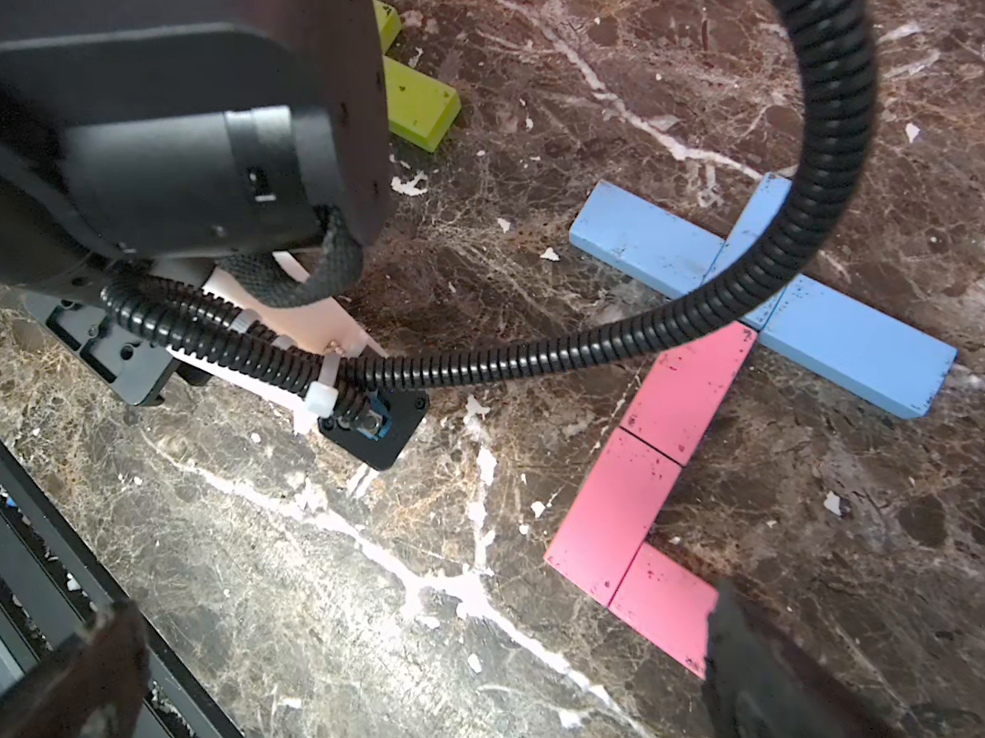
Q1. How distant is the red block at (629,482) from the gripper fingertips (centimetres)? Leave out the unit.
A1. 16

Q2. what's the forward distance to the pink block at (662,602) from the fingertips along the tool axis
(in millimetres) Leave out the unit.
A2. 83

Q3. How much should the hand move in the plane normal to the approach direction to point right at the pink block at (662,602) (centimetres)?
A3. right 9, down 10

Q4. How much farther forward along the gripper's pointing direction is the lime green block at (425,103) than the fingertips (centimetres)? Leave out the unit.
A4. 25

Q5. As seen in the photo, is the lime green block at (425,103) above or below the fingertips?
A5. above

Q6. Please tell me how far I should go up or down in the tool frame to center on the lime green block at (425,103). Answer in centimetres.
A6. up 5

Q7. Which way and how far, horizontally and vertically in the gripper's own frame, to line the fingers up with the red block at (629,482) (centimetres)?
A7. right 8, down 7

